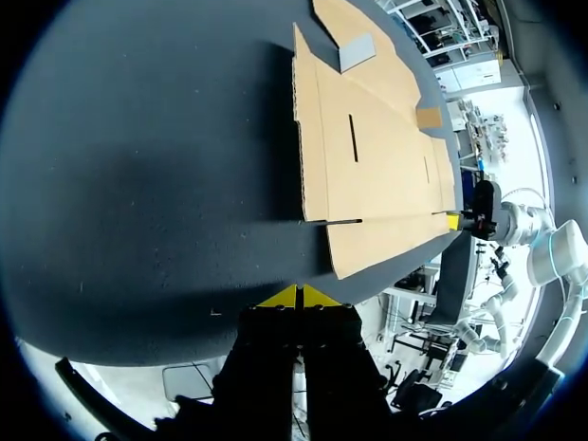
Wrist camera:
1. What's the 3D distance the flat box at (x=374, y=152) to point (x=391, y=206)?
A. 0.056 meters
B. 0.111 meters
A. 0.056 meters
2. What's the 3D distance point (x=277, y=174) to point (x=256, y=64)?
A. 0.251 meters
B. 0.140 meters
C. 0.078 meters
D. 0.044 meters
C. 0.078 meters
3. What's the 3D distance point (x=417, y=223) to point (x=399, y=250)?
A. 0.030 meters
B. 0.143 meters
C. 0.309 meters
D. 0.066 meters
D. 0.066 meters
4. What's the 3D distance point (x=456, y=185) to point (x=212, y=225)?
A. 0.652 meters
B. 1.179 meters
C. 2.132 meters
A. 0.652 meters
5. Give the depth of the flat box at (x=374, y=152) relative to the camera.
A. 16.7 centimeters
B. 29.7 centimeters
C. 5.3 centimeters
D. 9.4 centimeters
A. 16.7 centimeters
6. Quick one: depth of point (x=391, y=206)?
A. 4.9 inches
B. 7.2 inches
B. 7.2 inches
